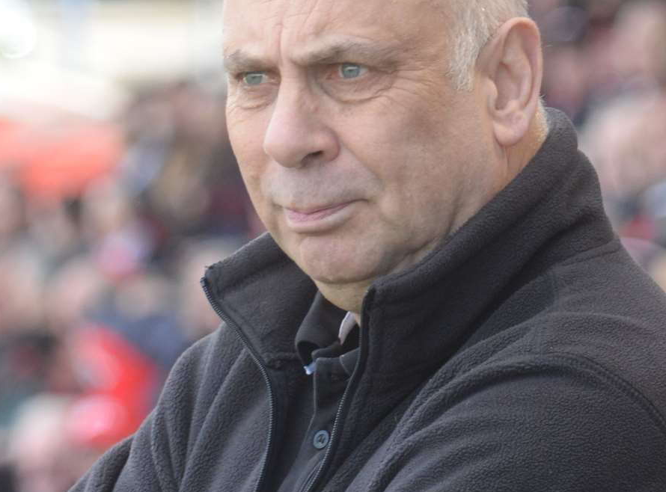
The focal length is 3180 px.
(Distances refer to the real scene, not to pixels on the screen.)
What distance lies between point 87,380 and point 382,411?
9.36m

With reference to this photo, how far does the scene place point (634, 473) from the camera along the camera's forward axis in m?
2.72

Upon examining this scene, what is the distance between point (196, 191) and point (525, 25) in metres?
11.3

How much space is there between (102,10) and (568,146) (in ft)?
94.4

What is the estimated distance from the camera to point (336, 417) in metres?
3.23

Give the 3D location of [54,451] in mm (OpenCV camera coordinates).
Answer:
(-959, 707, 10928)

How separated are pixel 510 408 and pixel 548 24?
1429 cm

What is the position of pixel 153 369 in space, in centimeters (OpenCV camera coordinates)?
(-68, 47, 1205)

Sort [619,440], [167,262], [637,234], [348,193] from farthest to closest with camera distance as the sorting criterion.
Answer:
[167,262]
[637,234]
[348,193]
[619,440]

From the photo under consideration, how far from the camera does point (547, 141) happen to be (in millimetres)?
3260

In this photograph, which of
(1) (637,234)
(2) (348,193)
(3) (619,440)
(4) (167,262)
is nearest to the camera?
(3) (619,440)

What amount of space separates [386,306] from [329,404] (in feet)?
0.91

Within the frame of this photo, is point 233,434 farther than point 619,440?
Yes

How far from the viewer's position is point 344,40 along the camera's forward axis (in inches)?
124

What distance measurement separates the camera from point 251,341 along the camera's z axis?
3490 mm

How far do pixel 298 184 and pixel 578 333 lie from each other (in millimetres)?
504

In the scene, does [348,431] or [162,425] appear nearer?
[348,431]

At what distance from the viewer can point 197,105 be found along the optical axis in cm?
1628

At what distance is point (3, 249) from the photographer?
1650 centimetres

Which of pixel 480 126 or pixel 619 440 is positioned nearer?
pixel 619 440

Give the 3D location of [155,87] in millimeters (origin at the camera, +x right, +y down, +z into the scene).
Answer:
(-1085, -971, 19389)

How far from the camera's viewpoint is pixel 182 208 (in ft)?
48.1

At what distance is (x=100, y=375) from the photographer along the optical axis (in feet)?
40.3
